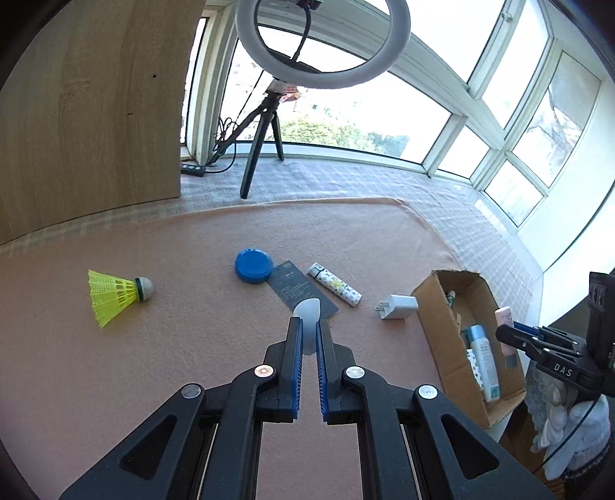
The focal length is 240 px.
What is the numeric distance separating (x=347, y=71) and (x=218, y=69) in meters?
0.223

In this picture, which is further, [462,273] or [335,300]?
[462,273]

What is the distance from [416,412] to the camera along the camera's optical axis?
2.27 inches

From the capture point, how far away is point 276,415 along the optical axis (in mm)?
63

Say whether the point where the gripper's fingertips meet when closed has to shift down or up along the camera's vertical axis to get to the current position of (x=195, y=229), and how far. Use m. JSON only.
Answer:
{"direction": "up", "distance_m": 0.084}

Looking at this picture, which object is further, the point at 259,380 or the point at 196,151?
the point at 196,151

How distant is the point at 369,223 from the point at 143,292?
16.22 inches

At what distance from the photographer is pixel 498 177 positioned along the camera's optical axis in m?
1.157

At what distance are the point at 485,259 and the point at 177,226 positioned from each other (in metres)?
0.805

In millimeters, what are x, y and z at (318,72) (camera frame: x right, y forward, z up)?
(15, 290, 304)

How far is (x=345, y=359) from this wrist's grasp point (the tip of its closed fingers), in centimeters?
4.7

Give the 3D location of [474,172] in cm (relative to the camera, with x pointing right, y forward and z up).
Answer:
(110.7, 122.1, 60.3)

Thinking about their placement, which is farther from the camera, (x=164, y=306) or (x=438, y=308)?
(x=438, y=308)

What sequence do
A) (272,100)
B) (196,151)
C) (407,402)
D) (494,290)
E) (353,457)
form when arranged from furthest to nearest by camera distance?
(494,290)
(196,151)
(272,100)
(353,457)
(407,402)

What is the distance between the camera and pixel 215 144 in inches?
15.74

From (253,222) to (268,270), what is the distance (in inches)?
4.14

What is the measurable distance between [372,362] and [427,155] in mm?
941

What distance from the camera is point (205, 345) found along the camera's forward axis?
0.733 feet

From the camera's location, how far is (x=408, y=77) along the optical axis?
48.5 centimetres

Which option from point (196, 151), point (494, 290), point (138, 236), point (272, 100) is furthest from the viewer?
point (494, 290)

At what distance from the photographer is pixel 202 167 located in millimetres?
407

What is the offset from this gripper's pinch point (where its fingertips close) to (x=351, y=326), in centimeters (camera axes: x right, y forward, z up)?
(5.6, 16.7, -4.9)

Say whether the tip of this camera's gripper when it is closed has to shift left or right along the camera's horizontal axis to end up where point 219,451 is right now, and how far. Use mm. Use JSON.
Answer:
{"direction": "left", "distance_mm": 21}

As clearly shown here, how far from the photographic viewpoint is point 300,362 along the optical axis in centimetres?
8.7

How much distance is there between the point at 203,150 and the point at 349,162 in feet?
1.407

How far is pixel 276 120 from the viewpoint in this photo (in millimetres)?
398

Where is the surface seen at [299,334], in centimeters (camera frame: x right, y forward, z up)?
(-0.4, 10.1, -3.2)
